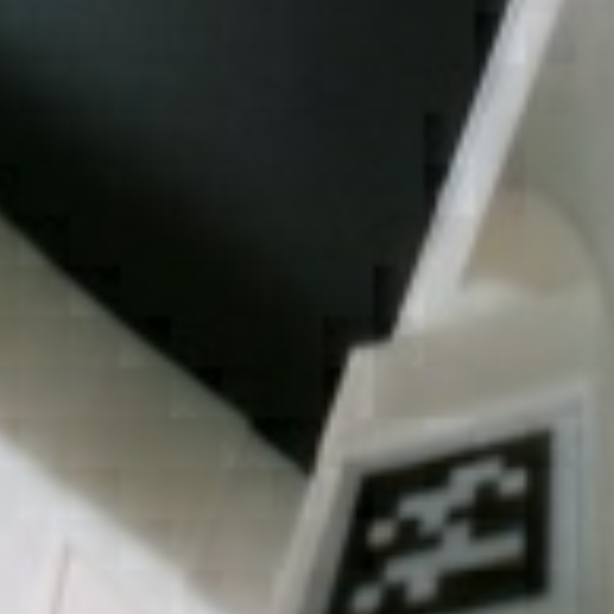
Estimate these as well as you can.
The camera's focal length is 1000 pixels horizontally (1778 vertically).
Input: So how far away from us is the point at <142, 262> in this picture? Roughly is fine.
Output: Approximately 16 centimetres
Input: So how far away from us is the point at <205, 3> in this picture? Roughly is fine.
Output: Approximately 15 centimetres
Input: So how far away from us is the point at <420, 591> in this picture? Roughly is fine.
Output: Approximately 9 centimetres
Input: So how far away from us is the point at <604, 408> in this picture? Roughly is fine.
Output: Approximately 10 centimetres
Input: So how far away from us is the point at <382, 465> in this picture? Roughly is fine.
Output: Approximately 10 centimetres
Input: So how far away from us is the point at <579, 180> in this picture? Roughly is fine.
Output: Approximately 14 centimetres
